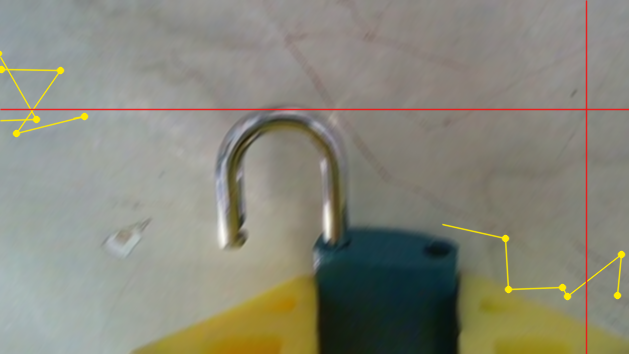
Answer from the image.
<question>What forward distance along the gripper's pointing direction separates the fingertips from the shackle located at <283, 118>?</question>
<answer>6 mm</answer>
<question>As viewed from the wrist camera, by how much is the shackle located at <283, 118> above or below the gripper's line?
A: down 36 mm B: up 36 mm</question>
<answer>B</answer>
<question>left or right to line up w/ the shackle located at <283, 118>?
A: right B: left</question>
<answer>B</answer>
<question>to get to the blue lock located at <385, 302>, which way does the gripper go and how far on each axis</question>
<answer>left 0 mm, up 9 mm, back 8 mm</answer>
